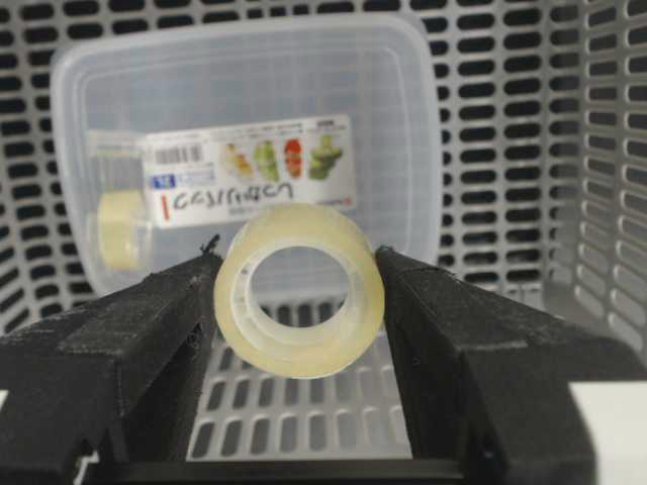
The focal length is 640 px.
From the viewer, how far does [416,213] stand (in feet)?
1.193

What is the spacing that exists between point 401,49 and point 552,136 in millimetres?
144

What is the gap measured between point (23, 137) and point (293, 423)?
259mm

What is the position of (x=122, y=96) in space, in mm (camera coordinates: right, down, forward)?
(-102, -77, 349)

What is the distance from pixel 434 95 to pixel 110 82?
17.5cm

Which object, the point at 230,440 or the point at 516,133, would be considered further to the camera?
the point at 516,133

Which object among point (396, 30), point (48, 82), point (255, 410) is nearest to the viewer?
point (396, 30)

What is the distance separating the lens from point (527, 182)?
43.4 centimetres

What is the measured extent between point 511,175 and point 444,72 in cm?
8.3

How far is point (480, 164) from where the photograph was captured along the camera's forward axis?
433 millimetres

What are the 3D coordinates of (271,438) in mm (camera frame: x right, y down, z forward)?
(-23, 114, 368)

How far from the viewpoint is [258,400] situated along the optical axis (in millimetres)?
385

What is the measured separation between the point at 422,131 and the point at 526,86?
0.115m

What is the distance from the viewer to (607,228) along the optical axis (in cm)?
39.5

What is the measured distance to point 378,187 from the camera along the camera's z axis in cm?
35.9

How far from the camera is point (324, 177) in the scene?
358 millimetres

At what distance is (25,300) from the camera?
0.434 m

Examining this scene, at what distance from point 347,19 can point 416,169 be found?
0.289 ft

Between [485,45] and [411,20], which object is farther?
[485,45]

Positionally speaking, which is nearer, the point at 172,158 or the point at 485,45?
the point at 172,158

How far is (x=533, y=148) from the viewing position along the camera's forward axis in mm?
431

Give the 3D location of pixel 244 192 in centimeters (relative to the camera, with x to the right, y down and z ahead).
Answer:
(-3.8, -2.6, 36.0)

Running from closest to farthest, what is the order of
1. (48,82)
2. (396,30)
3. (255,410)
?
1. (396,30)
2. (255,410)
3. (48,82)
